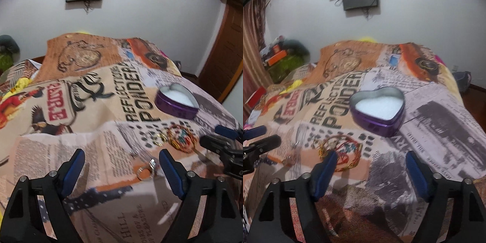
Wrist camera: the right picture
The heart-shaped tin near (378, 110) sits 7.3 inches from the camera.
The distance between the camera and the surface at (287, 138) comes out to 7.3 inches.
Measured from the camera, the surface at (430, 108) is 7.7 inches away.
